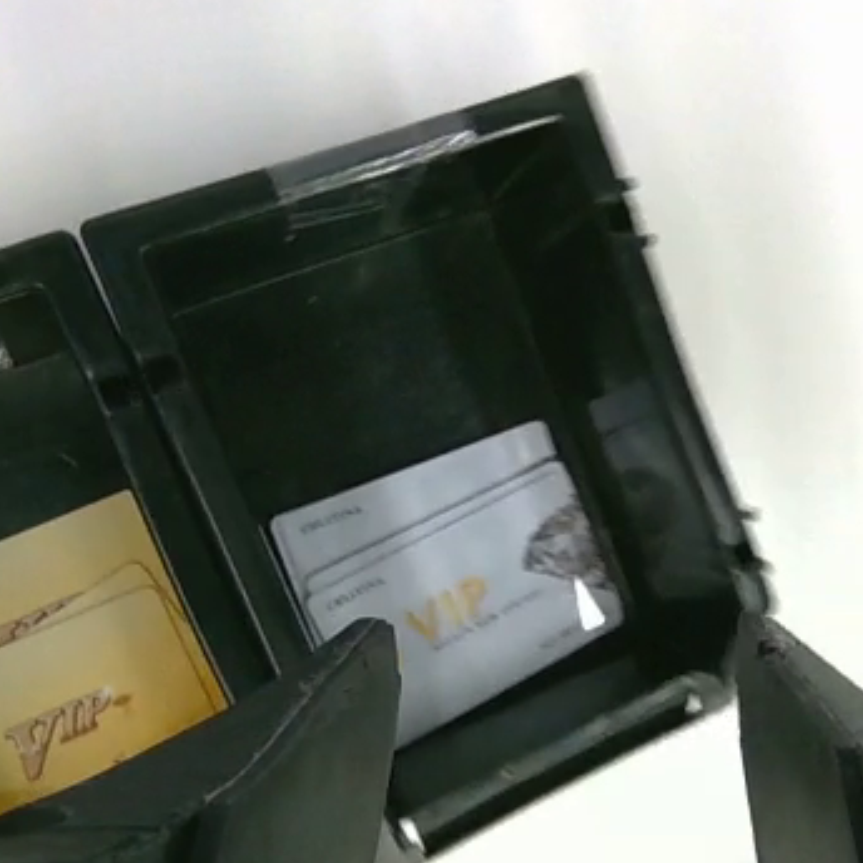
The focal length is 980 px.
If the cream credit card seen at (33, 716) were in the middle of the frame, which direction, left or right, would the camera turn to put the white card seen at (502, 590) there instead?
right
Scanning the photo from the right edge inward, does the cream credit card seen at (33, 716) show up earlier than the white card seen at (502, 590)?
no
